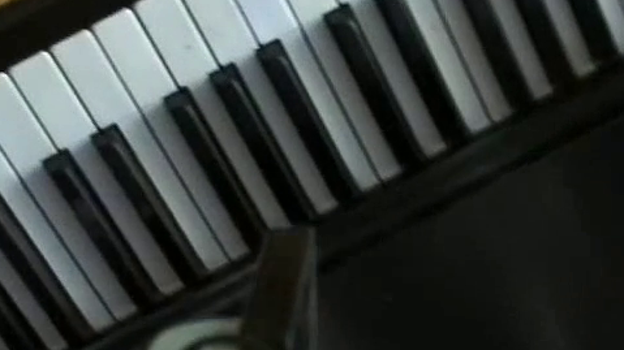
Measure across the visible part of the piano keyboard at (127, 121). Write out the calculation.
Actual size ≈ 14.7 cm
Opposite edges: (80, 31), (208, 275)
Apparent size = √((208 - 80)² + (275 - 31)²) = 276 px
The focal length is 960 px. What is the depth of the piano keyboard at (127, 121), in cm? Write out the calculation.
Distance from the camera = focal length · actual size / apparent size = 960 · 14.7 / 276 = 51.1 cm
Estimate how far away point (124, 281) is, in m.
0.52
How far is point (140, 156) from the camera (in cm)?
50.3
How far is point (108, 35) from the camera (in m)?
0.48
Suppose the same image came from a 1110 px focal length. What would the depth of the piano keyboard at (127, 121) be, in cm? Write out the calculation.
Distance from the camera = focal length · actual size / apparent size = 1110 · 14.7 / 276 = 59.1 cm
